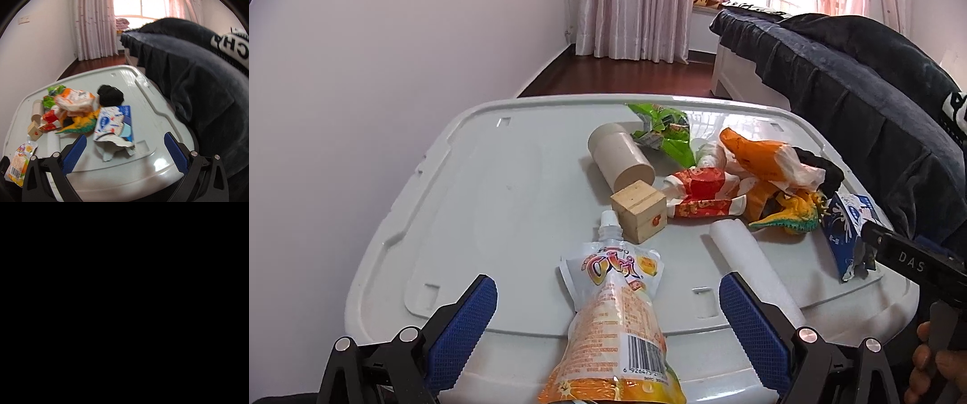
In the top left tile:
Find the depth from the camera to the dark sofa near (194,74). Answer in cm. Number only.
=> 14.9
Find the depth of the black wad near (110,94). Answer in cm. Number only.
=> 20.1
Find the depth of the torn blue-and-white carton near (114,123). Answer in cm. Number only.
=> 14.5
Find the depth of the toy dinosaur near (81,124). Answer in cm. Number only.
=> 17.0
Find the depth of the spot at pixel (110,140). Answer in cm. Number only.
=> 12.4
